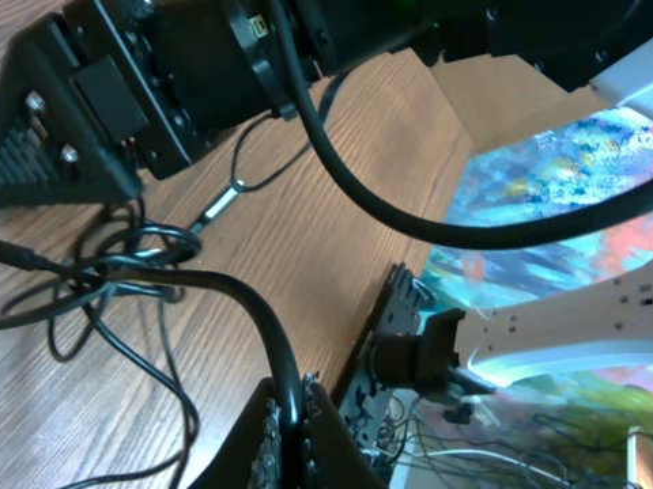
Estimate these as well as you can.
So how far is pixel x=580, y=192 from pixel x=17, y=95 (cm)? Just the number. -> 100
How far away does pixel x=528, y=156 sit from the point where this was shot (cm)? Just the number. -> 92
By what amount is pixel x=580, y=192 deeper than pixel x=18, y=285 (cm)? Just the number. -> 60
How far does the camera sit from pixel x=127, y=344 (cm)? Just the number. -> 37
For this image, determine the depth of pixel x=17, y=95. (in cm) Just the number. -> 16
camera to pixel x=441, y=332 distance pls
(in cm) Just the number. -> 45
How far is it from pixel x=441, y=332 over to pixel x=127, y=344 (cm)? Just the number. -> 30
